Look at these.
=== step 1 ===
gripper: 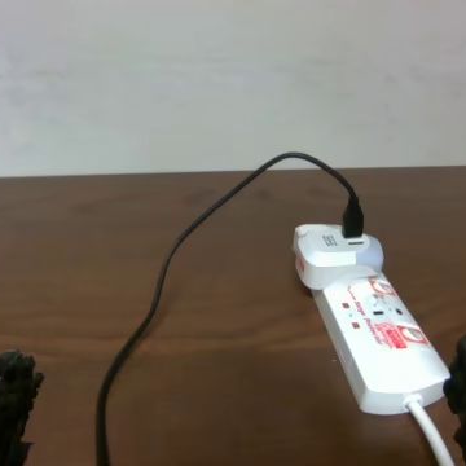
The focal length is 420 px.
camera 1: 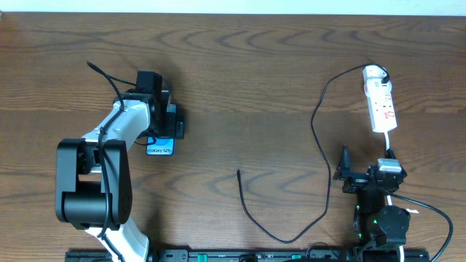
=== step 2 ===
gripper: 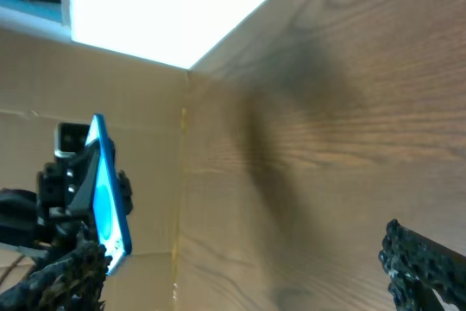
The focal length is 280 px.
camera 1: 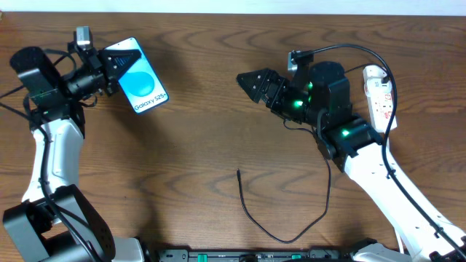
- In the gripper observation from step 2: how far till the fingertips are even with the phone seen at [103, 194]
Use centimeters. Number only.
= 16
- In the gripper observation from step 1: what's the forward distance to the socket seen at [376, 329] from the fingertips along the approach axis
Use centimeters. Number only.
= 18
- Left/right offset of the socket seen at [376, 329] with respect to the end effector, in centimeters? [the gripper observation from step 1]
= 11 to the right
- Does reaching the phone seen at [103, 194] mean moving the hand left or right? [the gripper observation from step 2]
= left
